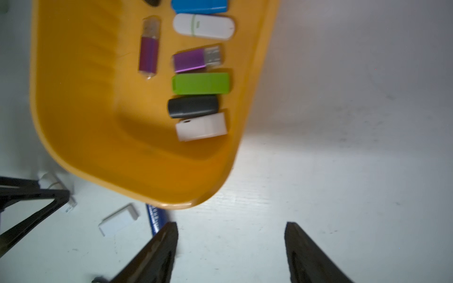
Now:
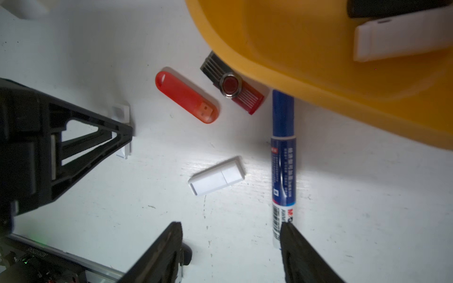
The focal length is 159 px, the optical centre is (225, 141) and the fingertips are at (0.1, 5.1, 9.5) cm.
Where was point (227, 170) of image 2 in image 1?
[122, 214]
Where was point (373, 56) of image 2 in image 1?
[187, 139]
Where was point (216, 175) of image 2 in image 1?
[115, 219]
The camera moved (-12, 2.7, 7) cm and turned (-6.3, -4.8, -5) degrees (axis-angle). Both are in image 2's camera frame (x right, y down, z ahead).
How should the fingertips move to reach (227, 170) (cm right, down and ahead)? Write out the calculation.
Match in image 1: (122, 214)
Lens distortion: small
With the camera's turn undone = (122, 214) rotated by (6.3, 4.8, 5) degrees = (139, 183)
Parallax in x = 139 − 227 = -88 px
Pixels from centre = 139 − 225 = -86 px
Depth = (focal length × move right − pixels from centre × move ahead) / parallax = (159 × (-12) − (-86) × 7) / (-88) = (-1908 − (-602)) / (-88) = -1306 / (-88) = 14.8 cm
Right of the camera = (x − centre x) × depth / focal length = (227 − 225) × 14.8 / 159 = 0.2 cm
Down from the camera = (y − centre y) × depth / focal length = (170 − 141) × 14.8 / 159 = 2.7 cm
From the fingertips = (right, down, depth) − fingertips = (0.2, 2.7, 14.8) − (0.1, 5.1, 9.5) = (0.1, -2.4, 5.3) cm
Between the fingers? no
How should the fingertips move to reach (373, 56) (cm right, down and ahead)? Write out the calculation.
Match in image 1: (187, 139)
Lens distortion: small
With the camera's turn undone = (187, 139) rotated by (6.3, 4.8, 5) degrees = (202, 119)
Parallax in x = 202 − 373 = -171 px
Pixels from centre = 202 − 225 = -23 px
Depth = (focal length × move right − pixels from centre × move ahead) / parallax = (159 × (-12) − (-23) × 7) / (-171) = (-1908 − (-161)) / (-171) = -1747 / (-171) = 10.2 cm
Right of the camera ≈ 9.5 cm
Down from the camera ≈ -5.1 cm
From the fingertips = (right, down, depth) − fingertips = (9.5, -5.1, 10.2) − (0.1, 5.1, 9.5) = (9.4, -10.2, 0.7) cm
Between the fingers? no
